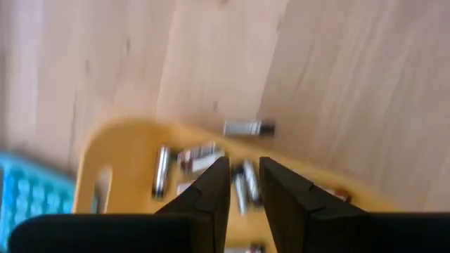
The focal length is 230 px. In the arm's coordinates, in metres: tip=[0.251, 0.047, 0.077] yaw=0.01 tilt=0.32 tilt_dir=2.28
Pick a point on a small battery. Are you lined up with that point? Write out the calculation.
Small battery: pixel (261, 128)
Spot straight below the gripper: (261, 139)
Gap right in the image ≈ 0.000 m
Gap up in the image ≈ 0.010 m
Image right, in the arm's axes = (cos(yaw), sin(yaw)) = (cos(0.01), sin(0.01)) = (1.000, 0.010)
Image up, in the arm's axes = (-sin(yaw), cos(yaw)) = (-0.010, 1.000)
Move = gap right · image right + gap up · image up = 0.000 · (1.000, 0.010) + 0.010 · (-0.010, 1.000) = (0.000, 0.010) m
Goal = tip + move = (0.251, 0.047) + (0.000, 0.010) = (0.251, 0.057) m
Distance to move = √(0.000² + 0.010²) = 0.010 m
Lined up (within 0.02 m)? 0.010 < 0.02, so yes
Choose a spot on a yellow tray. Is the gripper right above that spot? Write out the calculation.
Yellow tray: pixel (124, 145)
Spot straight below the gripper: (261, 139)
Gap right in the image ≈ -0.108 m
Gap up in the image ≈ -0.001 m
Image right, in the arm's axes = (cos(yaw), sin(yaw)) = (cos(0.01), sin(0.01)) = (1.000, 0.010)
Image up, in the arm's axes = (-sin(yaw), cos(yaw)) = (-0.010, 1.000)
Move = gap right · image right + gap up · image up = -0.108 · (1.000, 0.010) + (-0.001) · (-0.010, 1.000) = (-0.108, -0.002) m
Goal = tip + move = (0.251, 0.047) + (-0.108, -0.002) = (0.143, 0.045) m
Distance to move = √((-0.108)² + (-0.002)²) = 0.108 m
Lined up (within 0.02 m)? 0.108 ≥ 0.02, so no
